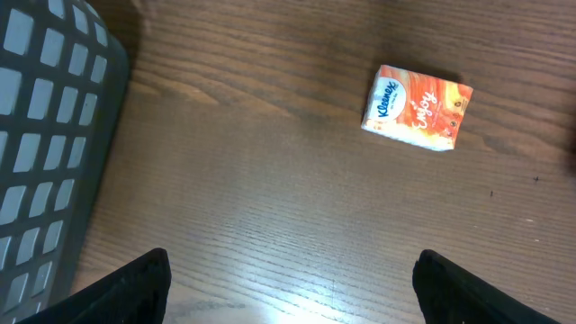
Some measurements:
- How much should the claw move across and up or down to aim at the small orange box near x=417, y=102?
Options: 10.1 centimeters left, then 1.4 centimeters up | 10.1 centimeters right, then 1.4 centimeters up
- 10.1 centimeters right, then 1.4 centimeters up
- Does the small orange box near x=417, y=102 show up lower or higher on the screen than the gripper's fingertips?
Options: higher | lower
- higher
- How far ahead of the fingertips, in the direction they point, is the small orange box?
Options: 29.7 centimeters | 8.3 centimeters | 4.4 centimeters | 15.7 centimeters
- 15.7 centimeters
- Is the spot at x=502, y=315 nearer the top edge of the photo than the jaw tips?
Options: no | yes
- no
